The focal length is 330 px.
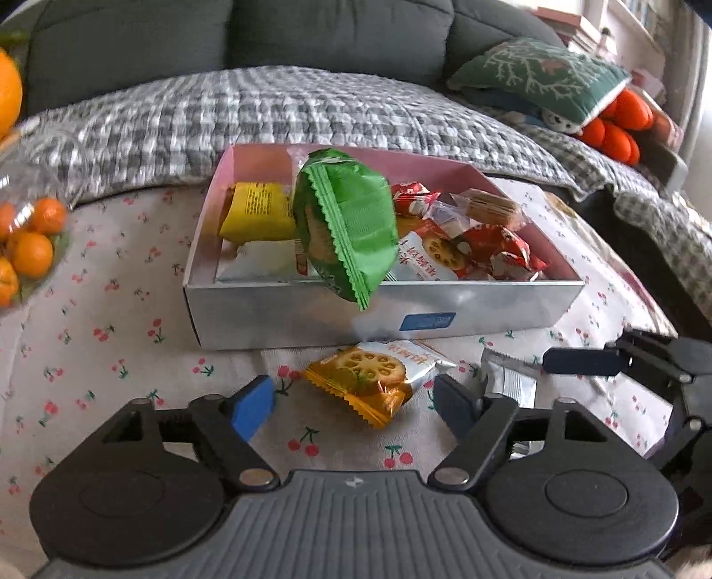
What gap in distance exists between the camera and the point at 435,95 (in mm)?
640

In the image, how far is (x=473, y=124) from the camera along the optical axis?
0.408 m

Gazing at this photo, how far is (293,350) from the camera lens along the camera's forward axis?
0.595ft

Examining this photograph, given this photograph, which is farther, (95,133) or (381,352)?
(95,133)

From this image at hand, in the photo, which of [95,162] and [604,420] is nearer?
[604,420]

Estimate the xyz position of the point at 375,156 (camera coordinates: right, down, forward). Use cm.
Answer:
(2.4, -14.4, 30.6)

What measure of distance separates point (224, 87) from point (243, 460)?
1.529 feet

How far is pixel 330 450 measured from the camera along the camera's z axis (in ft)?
0.472

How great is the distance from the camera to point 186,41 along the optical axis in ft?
1.692

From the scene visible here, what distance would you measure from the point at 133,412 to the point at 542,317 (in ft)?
0.795

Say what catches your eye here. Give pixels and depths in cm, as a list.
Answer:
- orange biscuit packet [374, 379]: 14.9 cm
- checked blanket [311, 103]: 33.2 cm
- green snack packet [347, 222]: 12.1 cm
- silver box [311, 316]: 16.5 cm
- cherry-print cloth [111, 356]: 16.0 cm

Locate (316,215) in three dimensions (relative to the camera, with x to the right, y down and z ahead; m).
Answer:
(-0.013, -0.031, 0.116)

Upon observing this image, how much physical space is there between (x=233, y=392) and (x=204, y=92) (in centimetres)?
35.6

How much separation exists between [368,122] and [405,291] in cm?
26.5

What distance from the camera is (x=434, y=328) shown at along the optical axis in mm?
190

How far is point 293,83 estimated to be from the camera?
1.435 feet

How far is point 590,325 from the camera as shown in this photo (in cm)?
23.0

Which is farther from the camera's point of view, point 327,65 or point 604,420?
point 327,65
